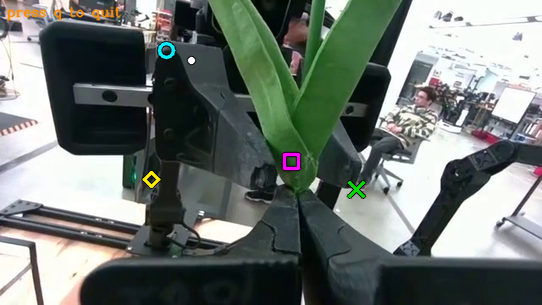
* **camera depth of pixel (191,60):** 13 cm
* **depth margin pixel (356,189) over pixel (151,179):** 128 cm
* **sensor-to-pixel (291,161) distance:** 10 cm
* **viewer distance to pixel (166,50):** 12 cm
